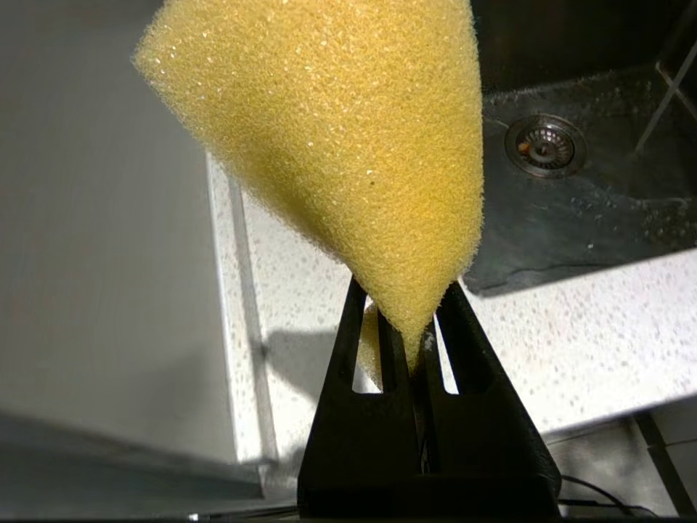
What depth does the camera see the surface at (531, 132) at? [cm] A rough figure will do. Answer in JSON.
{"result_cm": 71}
Can you tell me whether the surface at (568, 116) or the surface at (693, 337) is closer to the camera? Answer in JSON.
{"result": "surface at (693, 337)"}
What depth would a depth sensor at the camera report for the surface at (695, 30)? [cm] A rough figure will do. Answer in JSON.
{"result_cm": 63}
Is it the surface at (608, 107) or the surface at (207, 229) that's closer to the camera? Answer in JSON.
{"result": "surface at (207, 229)"}
What's the distance to the surface at (610, 203) from the camera position? [cm] A rough figure will do. Answer in JSON.
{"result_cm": 64}
